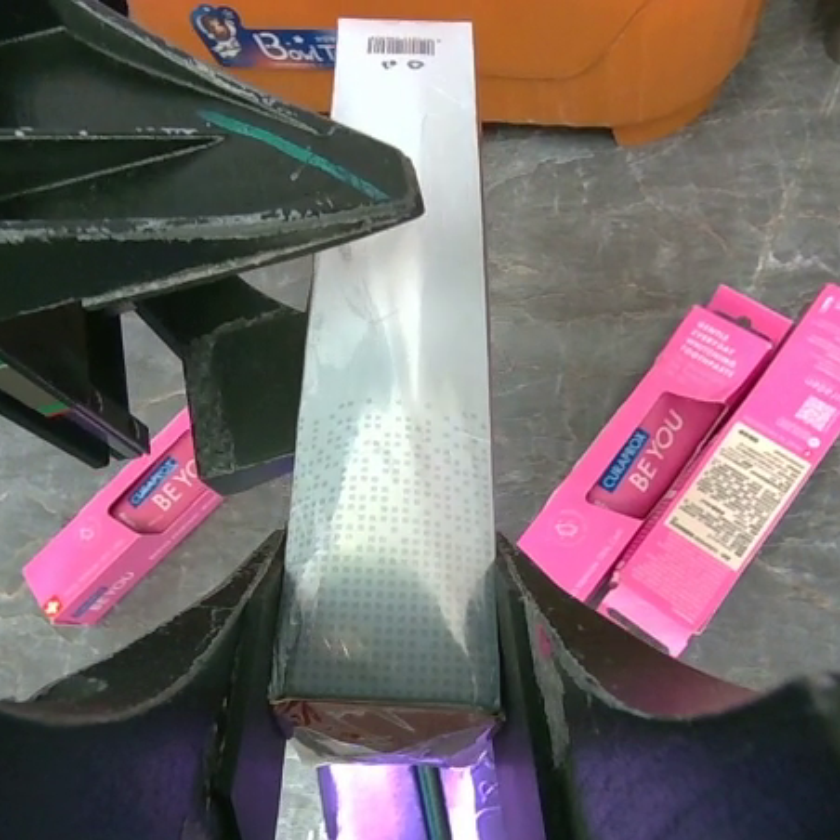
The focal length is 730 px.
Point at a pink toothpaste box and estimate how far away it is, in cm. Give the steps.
Location: (134, 521)
Edges: (97, 493), (160, 558)
Size in pixels = sqrt((160 - 97)^2 + (558 - 493)^2) = 91 px
Real size ≈ 4.7 cm
Distance from the camera = focal length * real size / size in pixels = 730 * 4.7 / 91 = 37.7 cm
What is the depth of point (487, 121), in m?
0.41
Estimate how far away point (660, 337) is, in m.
0.36
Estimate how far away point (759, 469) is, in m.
0.30
